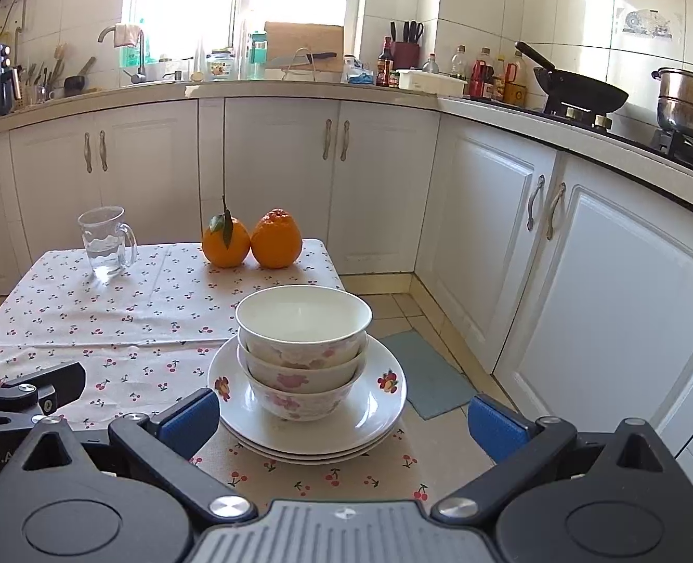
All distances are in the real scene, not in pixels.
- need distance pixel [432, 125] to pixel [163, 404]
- 129.3 centimeters or so.
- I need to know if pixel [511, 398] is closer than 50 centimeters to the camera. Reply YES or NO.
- NO
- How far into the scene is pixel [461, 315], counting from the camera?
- Estimated at 125.5 centimeters.
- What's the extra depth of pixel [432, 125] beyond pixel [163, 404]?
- It's 96.9 centimeters deeper.
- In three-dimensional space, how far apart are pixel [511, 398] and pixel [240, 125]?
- Straight line: 118.4 centimeters.
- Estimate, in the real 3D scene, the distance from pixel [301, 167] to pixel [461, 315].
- I get 74.0 centimeters.
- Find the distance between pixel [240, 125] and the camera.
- Roughly 116.9 centimeters from the viewpoint.
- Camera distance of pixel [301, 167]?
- It's roughly 129.1 centimeters from the lens.
